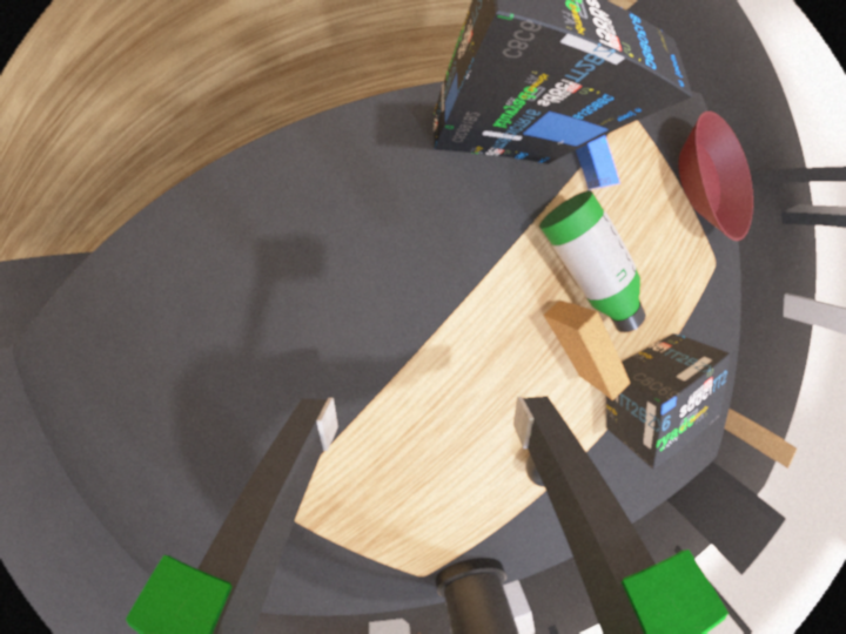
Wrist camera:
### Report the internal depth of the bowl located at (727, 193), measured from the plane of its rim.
approx. 3.8 cm

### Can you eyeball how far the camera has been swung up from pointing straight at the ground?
approx. 13 deg

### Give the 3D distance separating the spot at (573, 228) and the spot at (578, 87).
approx. 9.4 cm

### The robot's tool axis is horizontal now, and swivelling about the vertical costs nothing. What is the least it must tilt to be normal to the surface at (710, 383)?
approx. 90 deg

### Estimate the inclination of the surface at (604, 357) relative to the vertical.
approx. 90 deg

